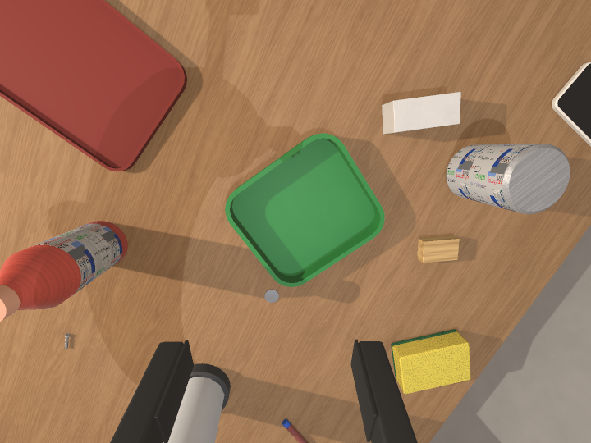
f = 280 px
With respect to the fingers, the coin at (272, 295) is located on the left.
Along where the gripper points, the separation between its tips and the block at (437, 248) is 26 cm.
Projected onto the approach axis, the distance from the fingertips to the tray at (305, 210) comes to 28 cm.
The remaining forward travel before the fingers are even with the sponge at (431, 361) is 20 cm.
